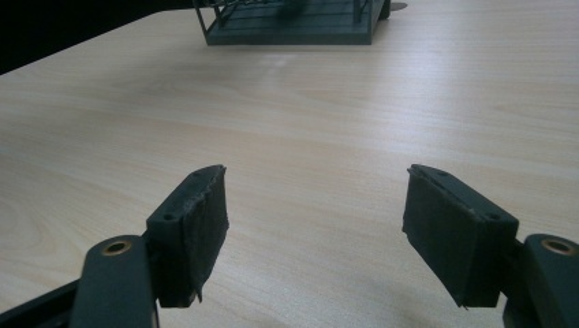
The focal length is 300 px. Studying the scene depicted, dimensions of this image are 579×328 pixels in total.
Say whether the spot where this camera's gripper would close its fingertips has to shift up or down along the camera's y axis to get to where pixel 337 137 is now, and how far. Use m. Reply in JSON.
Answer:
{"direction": "up", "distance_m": 0.024}

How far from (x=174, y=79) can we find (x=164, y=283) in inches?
11.93

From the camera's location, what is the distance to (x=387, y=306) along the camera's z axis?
4.45 inches

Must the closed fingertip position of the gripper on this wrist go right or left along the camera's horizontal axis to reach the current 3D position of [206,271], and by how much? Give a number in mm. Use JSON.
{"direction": "left", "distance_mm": 31}

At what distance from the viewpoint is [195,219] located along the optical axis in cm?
7.2

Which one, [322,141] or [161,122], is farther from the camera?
[161,122]

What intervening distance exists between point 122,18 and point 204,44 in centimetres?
47.6

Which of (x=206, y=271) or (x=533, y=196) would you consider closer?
(x=206, y=271)

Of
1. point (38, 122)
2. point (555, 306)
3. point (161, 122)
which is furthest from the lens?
point (38, 122)

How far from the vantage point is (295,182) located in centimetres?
17.4

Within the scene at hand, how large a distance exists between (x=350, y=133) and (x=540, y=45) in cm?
19.8

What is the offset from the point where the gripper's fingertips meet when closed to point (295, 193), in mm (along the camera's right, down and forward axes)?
(-5, 10, 55)

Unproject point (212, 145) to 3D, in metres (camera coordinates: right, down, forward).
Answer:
(-0.056, -0.013, 0.218)

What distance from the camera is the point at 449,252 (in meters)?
0.077

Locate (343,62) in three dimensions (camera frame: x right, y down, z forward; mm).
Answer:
(54, -100, 292)

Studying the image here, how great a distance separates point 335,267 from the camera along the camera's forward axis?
0.129 metres

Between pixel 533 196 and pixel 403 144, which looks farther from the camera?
pixel 403 144

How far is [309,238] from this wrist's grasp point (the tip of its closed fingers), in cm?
4.2

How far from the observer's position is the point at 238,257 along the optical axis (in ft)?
0.462

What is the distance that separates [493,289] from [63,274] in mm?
184

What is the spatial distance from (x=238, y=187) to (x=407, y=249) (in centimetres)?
9.8

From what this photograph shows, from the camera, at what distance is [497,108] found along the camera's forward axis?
0.643 ft

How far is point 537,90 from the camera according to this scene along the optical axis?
204 mm

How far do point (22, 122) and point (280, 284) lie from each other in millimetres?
345

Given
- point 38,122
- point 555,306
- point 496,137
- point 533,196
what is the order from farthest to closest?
point 38,122 → point 496,137 → point 533,196 → point 555,306

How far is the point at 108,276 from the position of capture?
0.054 metres

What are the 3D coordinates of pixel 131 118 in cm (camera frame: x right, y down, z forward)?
(-14.5, -4.2, 27.3)
